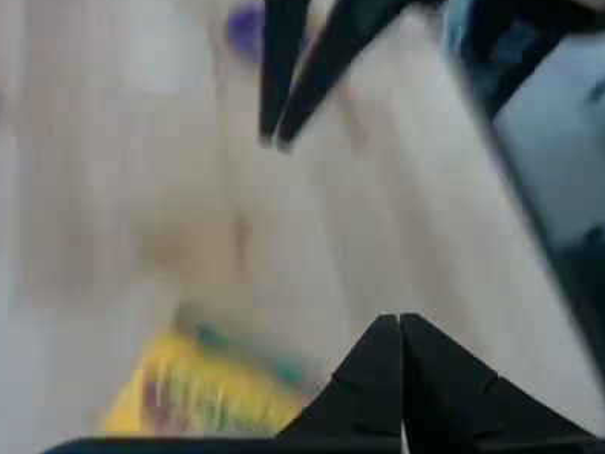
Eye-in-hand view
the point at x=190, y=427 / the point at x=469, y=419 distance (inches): 6
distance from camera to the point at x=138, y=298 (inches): 8
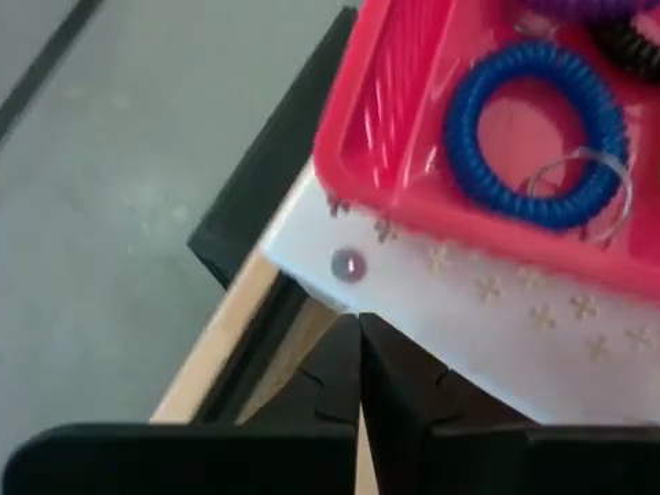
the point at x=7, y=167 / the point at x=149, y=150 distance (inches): 16
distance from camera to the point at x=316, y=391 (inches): 3
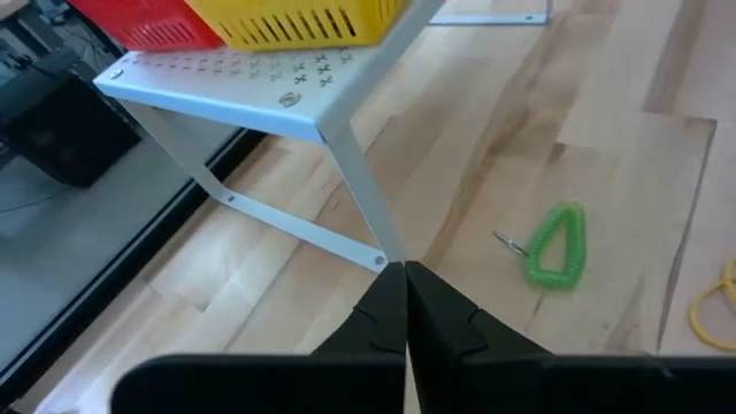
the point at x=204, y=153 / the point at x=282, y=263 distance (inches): 7
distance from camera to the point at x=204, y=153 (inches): 15
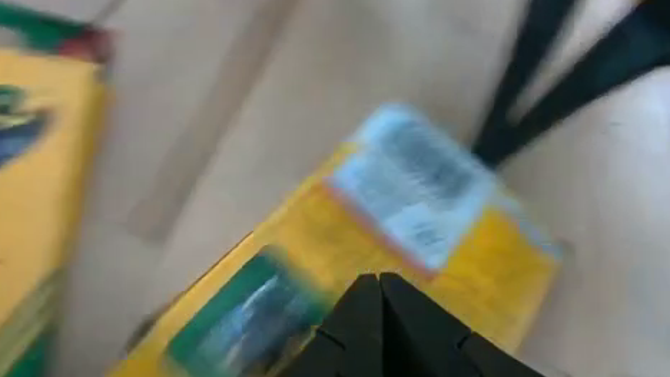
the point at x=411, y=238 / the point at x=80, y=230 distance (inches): 3
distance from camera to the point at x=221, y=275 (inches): 4
